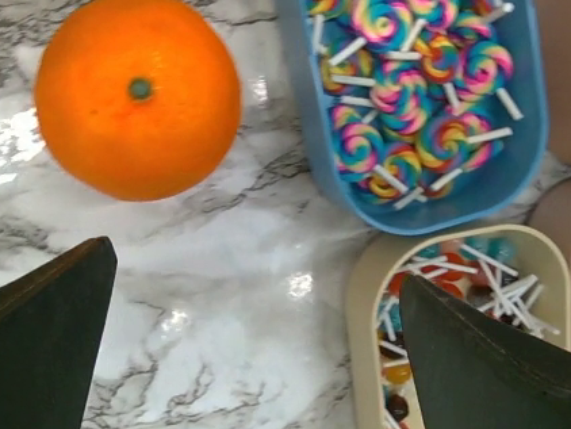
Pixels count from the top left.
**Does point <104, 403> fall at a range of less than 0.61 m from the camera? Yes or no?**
yes

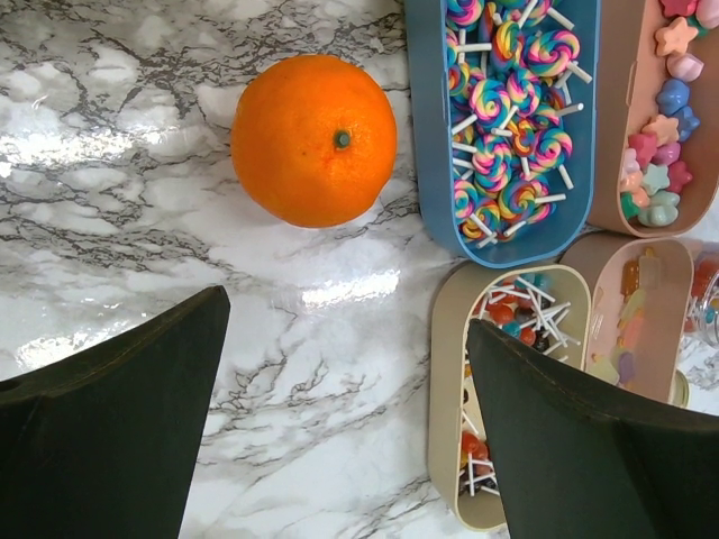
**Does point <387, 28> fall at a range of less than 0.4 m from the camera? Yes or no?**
yes

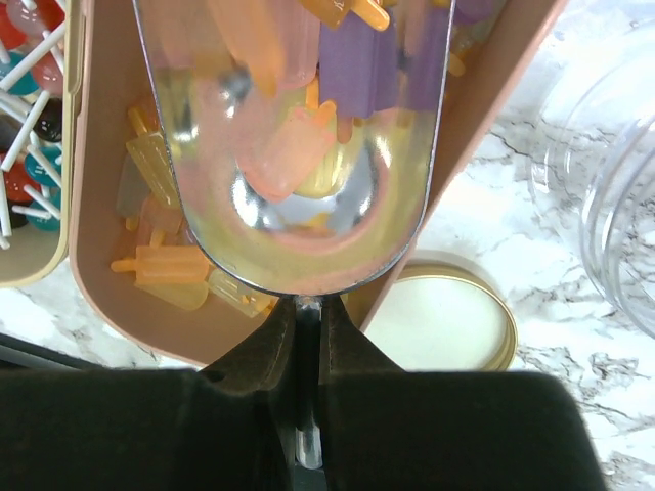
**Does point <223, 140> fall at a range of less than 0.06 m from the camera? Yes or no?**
no

